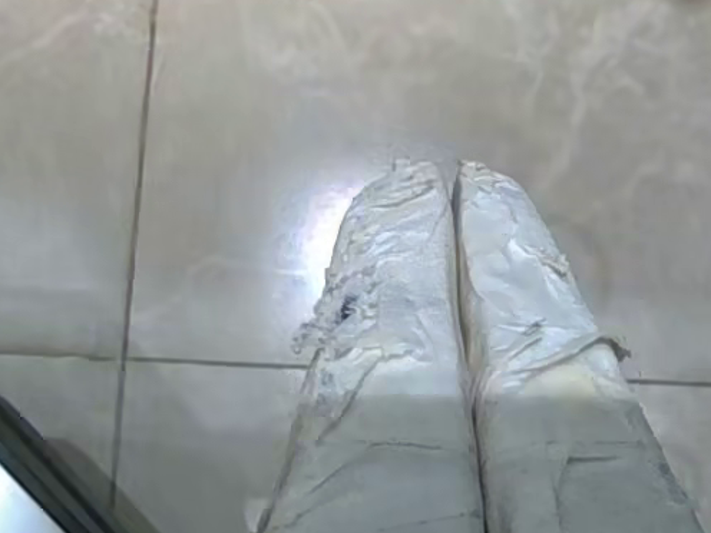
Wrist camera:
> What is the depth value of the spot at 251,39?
67.6 centimetres.
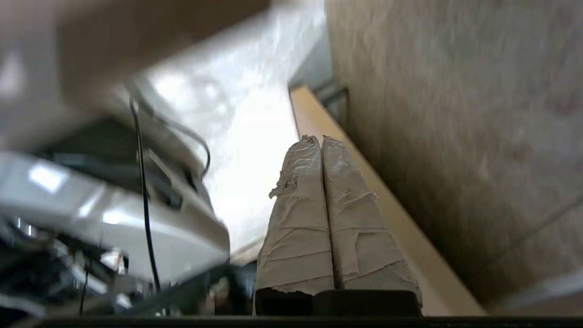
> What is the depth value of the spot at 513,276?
43.6 centimetres.
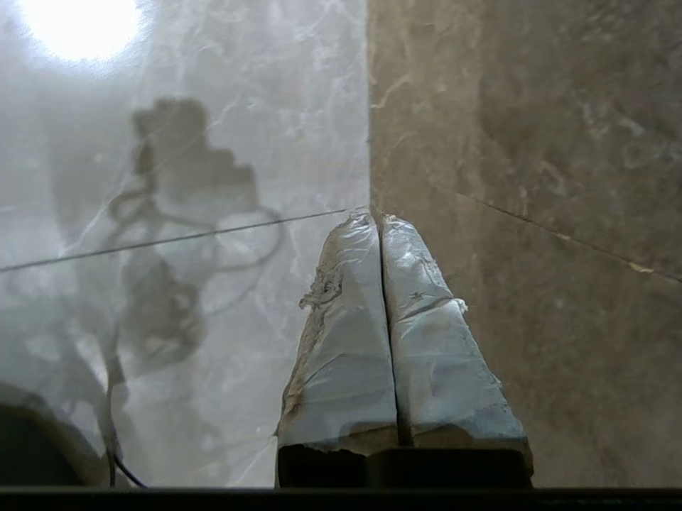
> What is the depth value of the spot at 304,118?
56.1 centimetres.
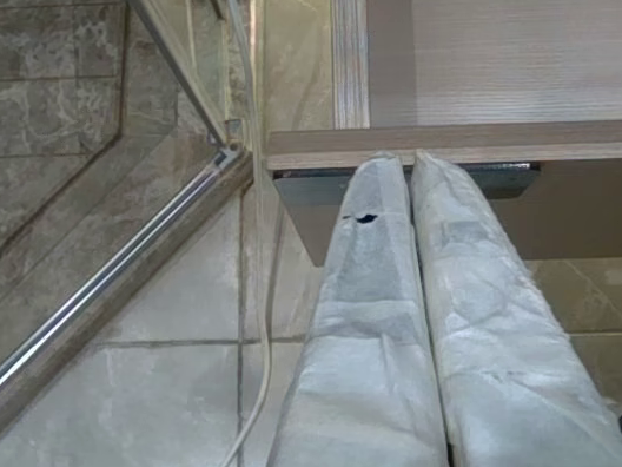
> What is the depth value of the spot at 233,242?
72.7 centimetres.
